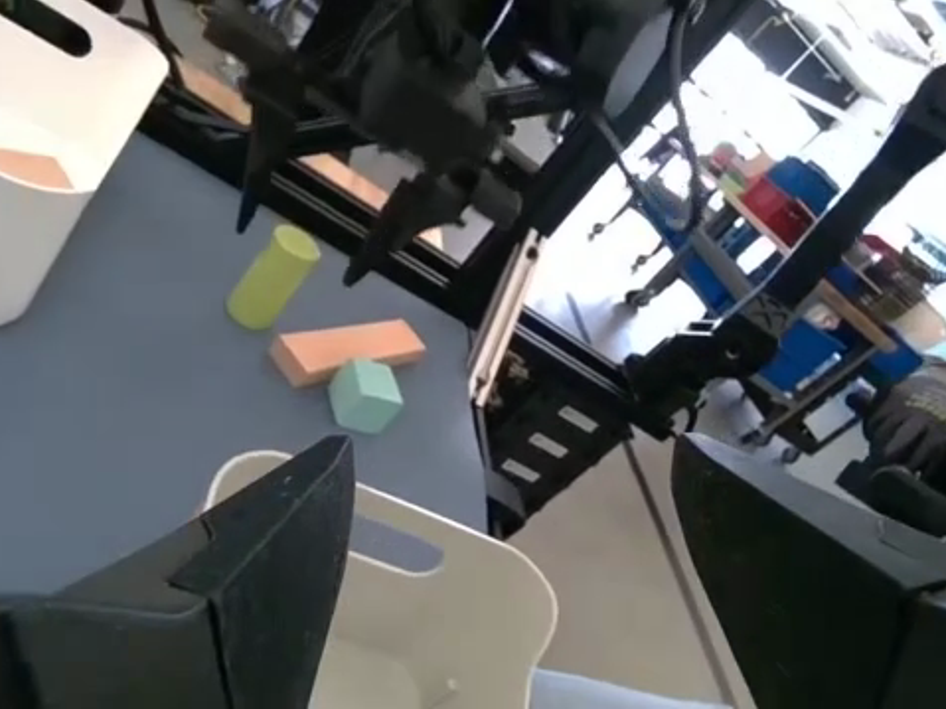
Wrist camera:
A puck slides from the orange block seen at (x=311, y=354) horizontally toward the right border of the image. Will it go over the image's central vertical line?
[a] yes
[b] no
[a] yes
Would the orange block seen at (x=311, y=354) be in the half of this photo touching the neighbouring image if the neighbour went on the right?
[a] no
[b] yes
[a] no
